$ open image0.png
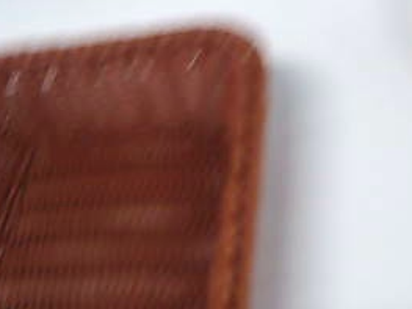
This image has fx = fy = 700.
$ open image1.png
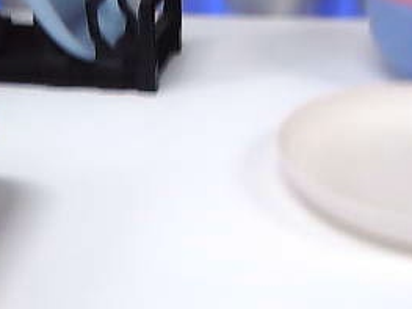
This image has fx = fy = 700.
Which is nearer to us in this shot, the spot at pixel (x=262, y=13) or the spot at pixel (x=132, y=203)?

The spot at pixel (x=132, y=203).

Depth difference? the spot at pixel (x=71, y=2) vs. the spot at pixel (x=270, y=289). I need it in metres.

About 0.235 m.

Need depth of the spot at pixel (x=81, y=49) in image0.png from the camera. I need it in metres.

About 0.382 m.

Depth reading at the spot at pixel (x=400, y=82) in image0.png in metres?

About 0.392 m.

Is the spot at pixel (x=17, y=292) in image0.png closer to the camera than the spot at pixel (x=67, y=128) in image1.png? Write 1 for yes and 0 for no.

1

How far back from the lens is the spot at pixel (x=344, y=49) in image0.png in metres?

About 0.417 m.

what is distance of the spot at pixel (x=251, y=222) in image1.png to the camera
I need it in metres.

About 0.407 m.

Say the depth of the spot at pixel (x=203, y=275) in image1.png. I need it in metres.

About 0.361 m.

